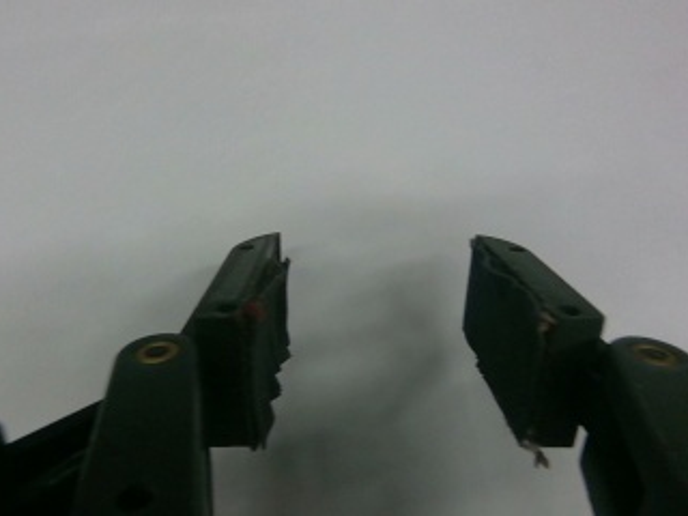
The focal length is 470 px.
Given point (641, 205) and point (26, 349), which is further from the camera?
point (641, 205)

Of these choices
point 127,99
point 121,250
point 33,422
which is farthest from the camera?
point 127,99

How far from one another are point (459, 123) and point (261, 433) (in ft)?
0.39

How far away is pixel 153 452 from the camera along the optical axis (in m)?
0.05

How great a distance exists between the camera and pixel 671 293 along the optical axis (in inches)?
5.00

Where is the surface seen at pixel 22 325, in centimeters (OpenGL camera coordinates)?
(-8.3, -1.7, -11.8)

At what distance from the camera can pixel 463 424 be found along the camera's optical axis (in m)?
0.11

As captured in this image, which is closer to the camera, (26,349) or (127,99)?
(26,349)

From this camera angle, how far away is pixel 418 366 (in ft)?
0.38

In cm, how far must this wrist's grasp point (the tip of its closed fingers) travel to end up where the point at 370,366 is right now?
2.5

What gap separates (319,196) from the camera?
0.458 ft

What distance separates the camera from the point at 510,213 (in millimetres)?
138

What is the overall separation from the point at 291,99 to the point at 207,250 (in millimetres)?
63

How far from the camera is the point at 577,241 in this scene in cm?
13.4

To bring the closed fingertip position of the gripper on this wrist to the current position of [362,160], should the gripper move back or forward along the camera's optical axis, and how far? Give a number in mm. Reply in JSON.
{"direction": "forward", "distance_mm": 35}

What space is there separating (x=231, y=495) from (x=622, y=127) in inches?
6.34

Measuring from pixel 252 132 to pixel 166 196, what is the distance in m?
0.04

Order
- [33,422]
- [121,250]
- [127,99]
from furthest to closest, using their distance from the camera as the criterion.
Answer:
[127,99] > [121,250] > [33,422]

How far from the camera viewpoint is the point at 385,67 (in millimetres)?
168

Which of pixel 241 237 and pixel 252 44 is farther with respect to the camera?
pixel 252 44

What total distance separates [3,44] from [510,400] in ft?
0.69

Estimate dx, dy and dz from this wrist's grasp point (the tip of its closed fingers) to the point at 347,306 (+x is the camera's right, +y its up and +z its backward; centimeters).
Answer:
(-0.7, -1.1, -1.1)

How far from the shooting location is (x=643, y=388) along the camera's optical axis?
6.1 cm

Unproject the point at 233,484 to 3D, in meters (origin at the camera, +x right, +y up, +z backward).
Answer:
(-0.024, -0.050, -0.101)

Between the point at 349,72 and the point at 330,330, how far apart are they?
0.10 meters

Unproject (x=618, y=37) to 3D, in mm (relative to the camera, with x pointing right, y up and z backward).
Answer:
(105, 84, -180)

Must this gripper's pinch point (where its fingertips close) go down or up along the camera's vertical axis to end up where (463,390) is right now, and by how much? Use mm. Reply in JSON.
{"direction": "down", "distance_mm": 30}
